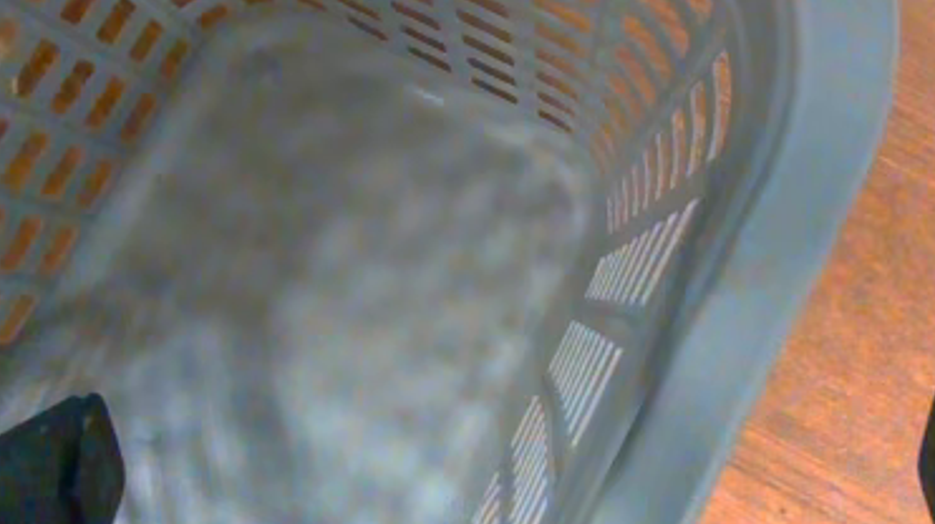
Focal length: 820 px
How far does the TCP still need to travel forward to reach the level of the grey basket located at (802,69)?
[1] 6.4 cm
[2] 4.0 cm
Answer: [1]
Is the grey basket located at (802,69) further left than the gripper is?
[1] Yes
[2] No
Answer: [2]
